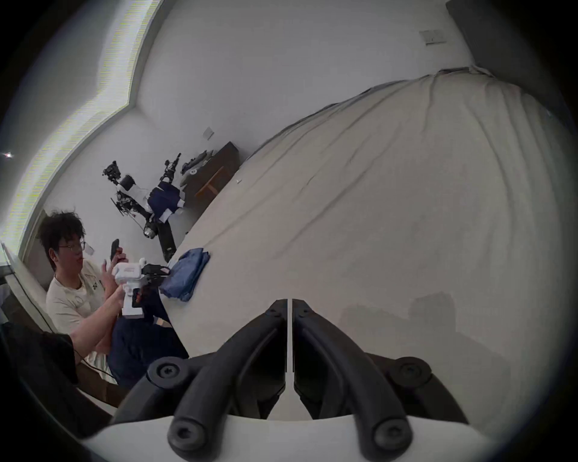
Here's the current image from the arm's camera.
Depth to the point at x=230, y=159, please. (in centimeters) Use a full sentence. The distance from the camera to the point at x=230, y=159 is 163.2 centimeters.
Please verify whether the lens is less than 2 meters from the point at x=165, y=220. Yes.
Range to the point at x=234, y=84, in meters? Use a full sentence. Measured from the camera, the point at x=234, y=84 is 1.059 meters away.
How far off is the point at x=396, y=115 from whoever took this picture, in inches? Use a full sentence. Along the camera's viewing axis, the point at x=396, y=115 is 15.6 inches out.
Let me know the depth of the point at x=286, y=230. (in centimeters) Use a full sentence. The estimated depth of the point at x=286, y=230 from the camera is 35.7 centimeters.
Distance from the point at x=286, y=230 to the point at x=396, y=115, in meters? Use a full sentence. The Euclidean distance from the point at x=396, y=115 to the point at x=286, y=230 measures 0.514 meters.
